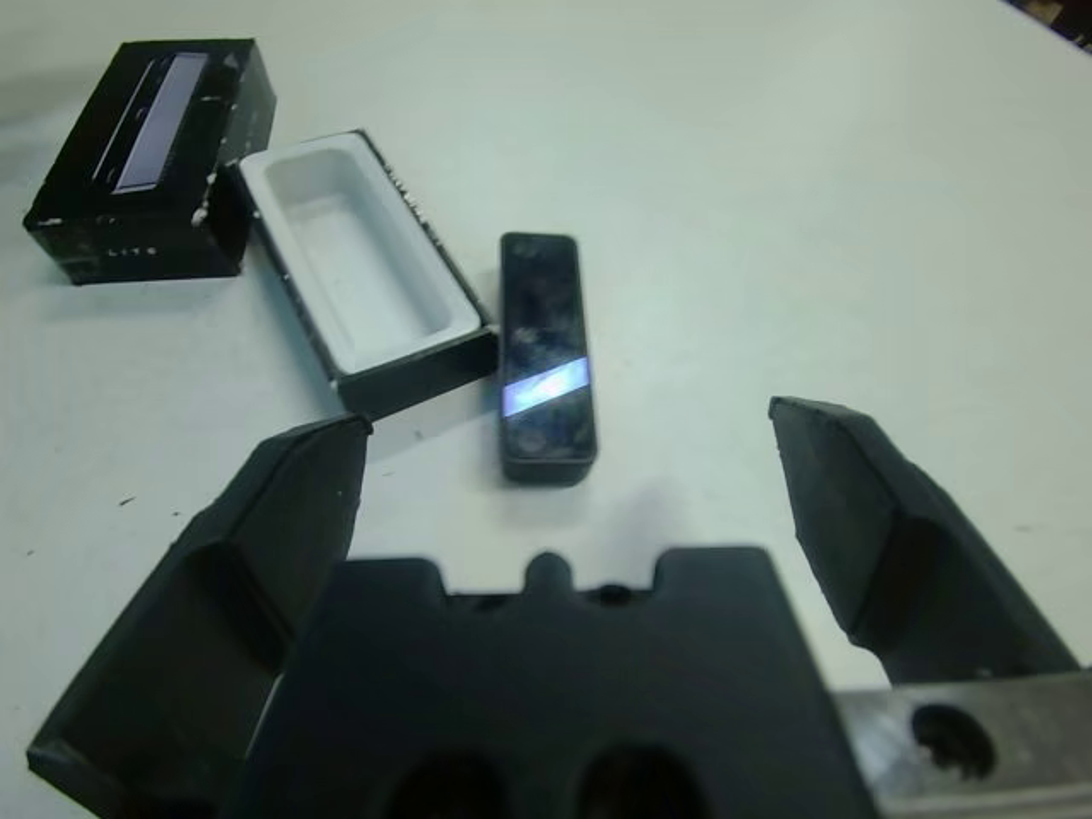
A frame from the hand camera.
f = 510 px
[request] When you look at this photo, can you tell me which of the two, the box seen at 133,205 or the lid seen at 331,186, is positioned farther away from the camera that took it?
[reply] the lid
